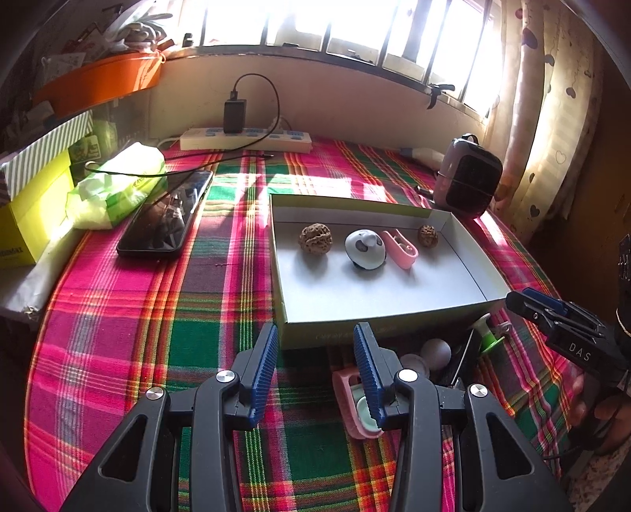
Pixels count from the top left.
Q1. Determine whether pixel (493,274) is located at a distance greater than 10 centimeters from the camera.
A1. yes

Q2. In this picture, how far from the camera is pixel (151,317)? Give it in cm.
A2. 15.3 centimeters

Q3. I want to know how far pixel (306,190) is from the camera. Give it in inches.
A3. 12.6 inches

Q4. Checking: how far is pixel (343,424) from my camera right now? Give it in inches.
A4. 5.2 inches

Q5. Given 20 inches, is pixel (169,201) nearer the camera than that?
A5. yes

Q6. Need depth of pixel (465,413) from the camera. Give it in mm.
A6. 60 millimeters

